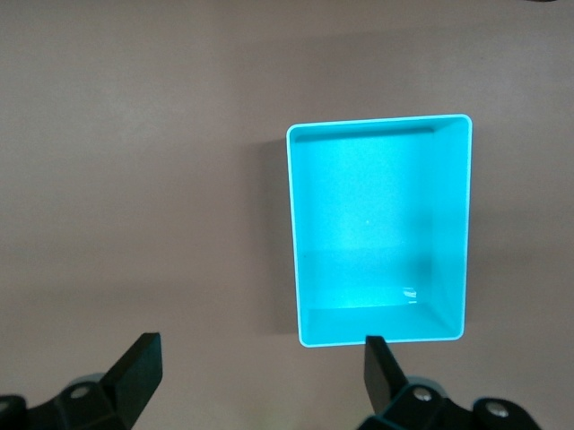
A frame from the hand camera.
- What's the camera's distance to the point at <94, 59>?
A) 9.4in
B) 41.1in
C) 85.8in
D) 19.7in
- D)
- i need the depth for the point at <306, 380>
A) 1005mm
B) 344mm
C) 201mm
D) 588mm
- D)
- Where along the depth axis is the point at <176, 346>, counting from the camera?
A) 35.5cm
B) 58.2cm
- B)
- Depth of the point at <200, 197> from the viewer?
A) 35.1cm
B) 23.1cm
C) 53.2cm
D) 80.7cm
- C)
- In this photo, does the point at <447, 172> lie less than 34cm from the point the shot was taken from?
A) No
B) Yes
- A)
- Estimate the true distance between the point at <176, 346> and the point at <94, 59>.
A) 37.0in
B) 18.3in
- B)
